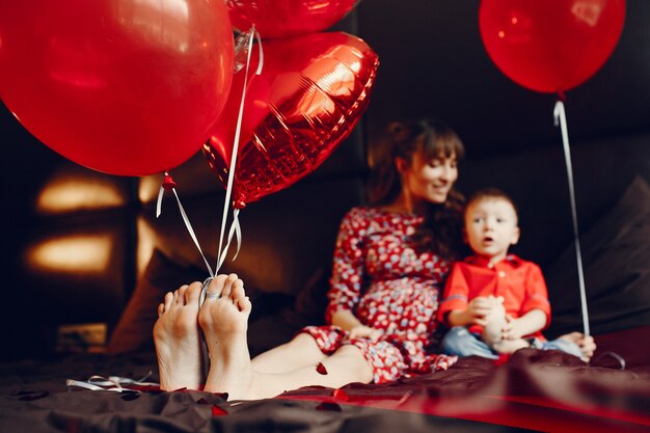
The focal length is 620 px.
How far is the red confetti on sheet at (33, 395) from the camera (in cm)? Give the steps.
Endpoints: (18, 394), (49, 394)
Physical span ≈ 4.0 cm
Span in the image = 49 − 18 = 31 px
Depth = focal length × physical span / span in the image = 620 × 4.0 / 31 = 80.0 cm
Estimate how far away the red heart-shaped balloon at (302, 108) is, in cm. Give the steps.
Endpoints: (375, 52), (234, 206)
Physical span ≈ 35.3 cm
Span in the image = √((375 − 234)² + (206 − 52)²) = 209 px
Depth = focal length × physical span / span in the image = 620 × 35.3 / 209 = 104.7 cm
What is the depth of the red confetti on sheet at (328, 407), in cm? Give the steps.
Endpoints: (316, 406), (341, 408)
Physical span ≈ 2.8 cm
Span in the image = √((341 − 316)² + (408 − 406)²) = 25 px
Depth = focal length × physical span / span in the image = 620 × 2.8 / 25 = 69.4 cm
